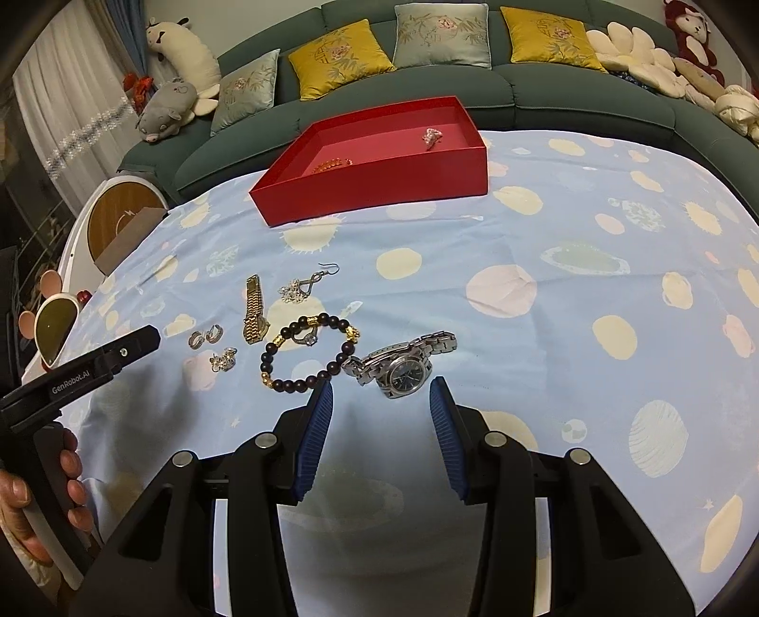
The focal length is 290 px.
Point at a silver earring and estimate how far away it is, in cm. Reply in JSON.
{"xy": [293, 292], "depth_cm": 22.8}
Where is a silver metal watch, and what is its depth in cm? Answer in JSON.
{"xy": [402, 367], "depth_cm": 15.2}
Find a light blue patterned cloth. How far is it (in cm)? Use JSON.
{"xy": [597, 290], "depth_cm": 15.8}
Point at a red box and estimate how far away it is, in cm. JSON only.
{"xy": [393, 168], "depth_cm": 23.6}
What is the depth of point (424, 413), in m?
0.146
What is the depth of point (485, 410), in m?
0.138
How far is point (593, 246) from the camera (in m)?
0.180
